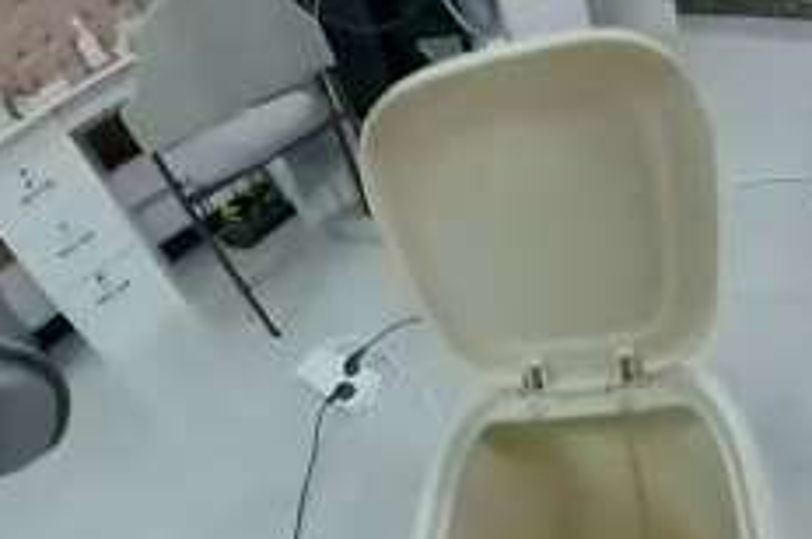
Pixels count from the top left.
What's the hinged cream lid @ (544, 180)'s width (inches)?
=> 7.2
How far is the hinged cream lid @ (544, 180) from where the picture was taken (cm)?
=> 26.5
